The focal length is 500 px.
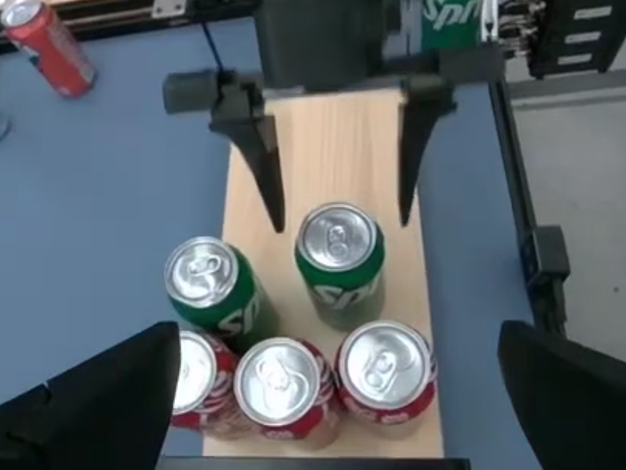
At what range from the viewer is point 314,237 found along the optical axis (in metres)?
0.34

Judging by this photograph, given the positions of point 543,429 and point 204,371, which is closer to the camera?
point 543,429

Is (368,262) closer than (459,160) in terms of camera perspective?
Yes

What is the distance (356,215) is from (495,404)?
21.8cm

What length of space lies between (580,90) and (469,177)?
1.35 m

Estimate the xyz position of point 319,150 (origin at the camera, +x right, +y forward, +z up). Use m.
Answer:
(0.006, 0.532, 0.088)

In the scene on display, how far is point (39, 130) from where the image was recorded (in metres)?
0.69

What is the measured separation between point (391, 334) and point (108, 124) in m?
0.53

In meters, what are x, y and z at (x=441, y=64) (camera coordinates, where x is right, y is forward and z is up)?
(0.064, 0.256, 0.085)

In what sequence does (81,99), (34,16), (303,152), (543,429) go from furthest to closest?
1. (81,99)
2. (34,16)
3. (303,152)
4. (543,429)

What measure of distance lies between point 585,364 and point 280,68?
0.572 feet

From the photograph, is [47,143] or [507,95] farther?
[47,143]

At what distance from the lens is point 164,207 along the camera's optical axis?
587 mm

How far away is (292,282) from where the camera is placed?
463 mm

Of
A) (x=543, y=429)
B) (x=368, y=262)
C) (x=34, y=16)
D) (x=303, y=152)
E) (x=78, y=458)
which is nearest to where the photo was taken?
(x=78, y=458)

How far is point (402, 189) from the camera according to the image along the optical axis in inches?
11.56

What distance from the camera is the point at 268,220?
500 mm

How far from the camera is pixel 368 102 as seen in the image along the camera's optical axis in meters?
0.55

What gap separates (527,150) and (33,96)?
53.38 inches

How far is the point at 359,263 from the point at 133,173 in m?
0.40

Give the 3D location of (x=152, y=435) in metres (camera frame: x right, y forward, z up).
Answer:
(-0.029, 0.088, -0.036)

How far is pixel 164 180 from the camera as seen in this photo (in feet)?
1.99

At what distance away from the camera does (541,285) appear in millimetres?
444
